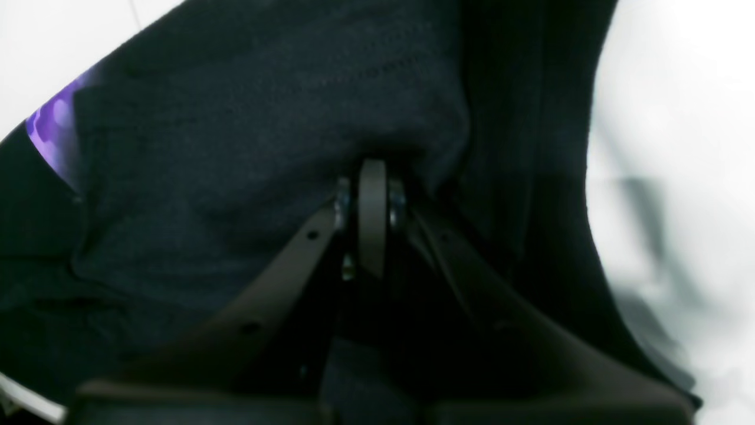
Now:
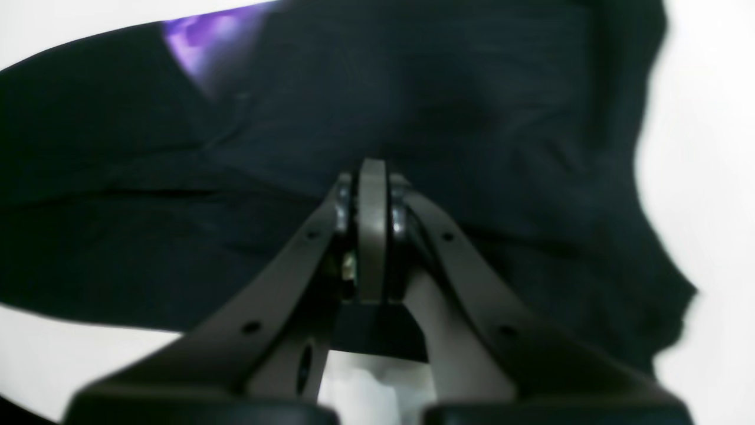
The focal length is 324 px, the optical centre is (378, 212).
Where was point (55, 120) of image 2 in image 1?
out of view
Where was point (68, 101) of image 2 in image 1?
out of view
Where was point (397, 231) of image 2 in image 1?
moved
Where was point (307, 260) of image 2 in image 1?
on the gripper
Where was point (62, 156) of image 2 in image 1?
out of view
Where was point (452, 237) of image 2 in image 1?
on the gripper
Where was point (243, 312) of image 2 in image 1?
on the gripper
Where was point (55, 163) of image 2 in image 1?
out of view
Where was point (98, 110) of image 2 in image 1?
out of view
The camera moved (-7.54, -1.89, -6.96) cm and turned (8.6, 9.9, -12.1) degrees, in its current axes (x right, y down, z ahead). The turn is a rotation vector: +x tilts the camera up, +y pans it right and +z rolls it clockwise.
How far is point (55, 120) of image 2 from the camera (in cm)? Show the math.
Same point in image 1: out of view, so can't triangulate
Depth ≈ 19.3 cm
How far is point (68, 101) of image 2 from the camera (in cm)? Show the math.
Same point in image 1: out of view, so can't triangulate
Depth ≈ 19.3 cm
